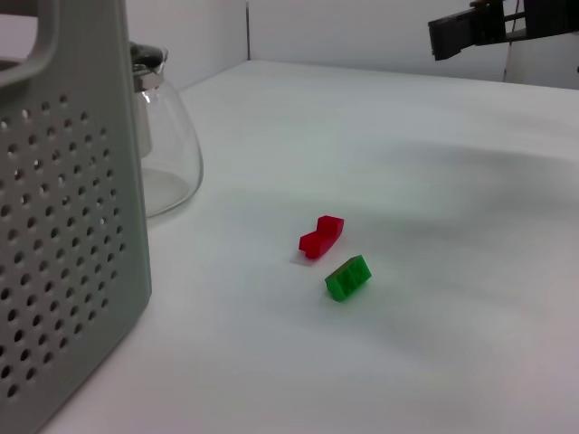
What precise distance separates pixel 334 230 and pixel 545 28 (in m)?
0.18

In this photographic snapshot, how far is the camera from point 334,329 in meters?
0.32

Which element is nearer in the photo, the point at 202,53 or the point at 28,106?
the point at 28,106

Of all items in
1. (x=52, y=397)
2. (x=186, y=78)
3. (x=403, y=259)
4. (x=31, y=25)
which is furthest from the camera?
(x=186, y=78)

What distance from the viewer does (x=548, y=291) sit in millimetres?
349

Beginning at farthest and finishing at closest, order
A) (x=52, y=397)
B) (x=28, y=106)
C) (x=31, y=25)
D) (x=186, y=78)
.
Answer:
(x=186, y=78) → (x=31, y=25) → (x=52, y=397) → (x=28, y=106)

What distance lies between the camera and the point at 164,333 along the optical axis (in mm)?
316

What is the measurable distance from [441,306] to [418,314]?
0.02m

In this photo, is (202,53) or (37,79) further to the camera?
(202,53)

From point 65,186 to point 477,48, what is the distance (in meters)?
0.71

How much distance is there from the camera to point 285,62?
89.3cm

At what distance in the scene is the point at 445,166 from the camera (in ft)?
1.71

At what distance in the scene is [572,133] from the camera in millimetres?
596

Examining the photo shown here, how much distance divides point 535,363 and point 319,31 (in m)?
0.67

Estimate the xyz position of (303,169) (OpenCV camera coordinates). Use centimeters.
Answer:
(1.9, -4.8, 52.0)

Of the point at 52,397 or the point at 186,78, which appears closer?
the point at 52,397

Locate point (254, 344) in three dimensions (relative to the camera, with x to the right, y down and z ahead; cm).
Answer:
(-1.6, 6.9, 30.7)

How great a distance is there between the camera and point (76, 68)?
0.746ft

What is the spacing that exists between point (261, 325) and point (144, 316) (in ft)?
0.23

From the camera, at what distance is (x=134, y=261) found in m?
0.30

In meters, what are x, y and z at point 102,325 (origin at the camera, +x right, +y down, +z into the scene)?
(-0.090, 0.052, 0.277)

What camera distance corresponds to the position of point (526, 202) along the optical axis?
17.95 inches

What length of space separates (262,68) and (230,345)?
63.1cm
